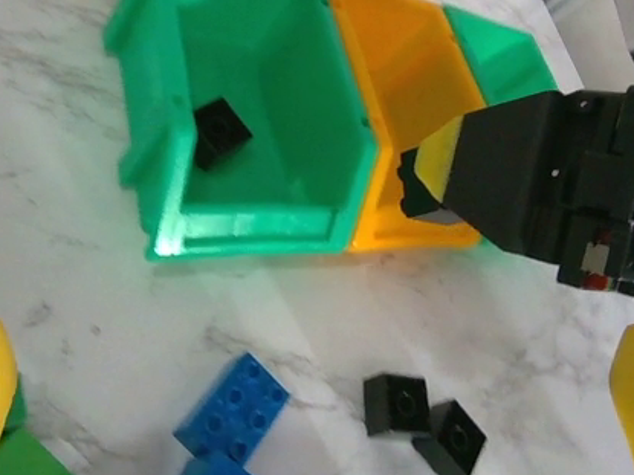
Is it a move to the right to line the TCP up with the blue brick @ 228,423? Answer in JSON.
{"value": false}
fingertips—the green bin @ 222,16 distance in centimeters? Answer in JSON.
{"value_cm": 33.1}
Should you shift left or right to be lined up with the orange bin @ 408,61? Answer in JSON.
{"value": "right"}
Up or down, and how much, to bring the fingers in line with the blue brick @ 228,423 in the wrist camera picture in centimeters? Answer in JSON. Use signs: + is up.
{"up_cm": -16.3}
